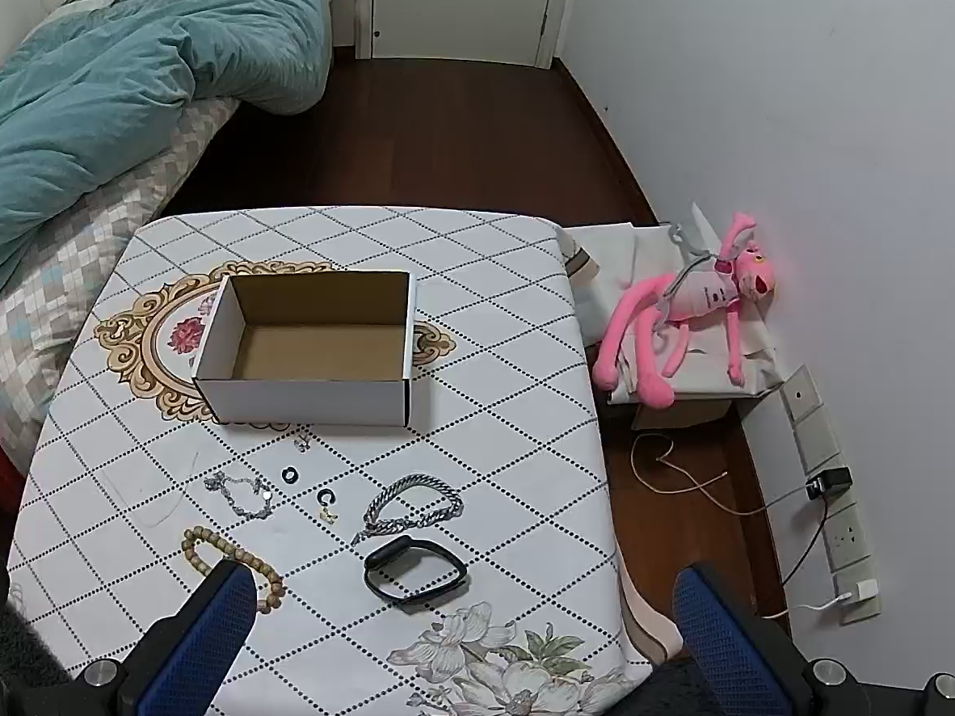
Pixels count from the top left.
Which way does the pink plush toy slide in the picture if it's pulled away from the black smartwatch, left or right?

right

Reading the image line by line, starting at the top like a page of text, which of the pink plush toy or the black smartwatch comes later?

the black smartwatch

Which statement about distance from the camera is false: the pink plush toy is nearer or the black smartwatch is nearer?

the pink plush toy is nearer

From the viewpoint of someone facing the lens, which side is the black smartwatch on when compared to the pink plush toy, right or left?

right

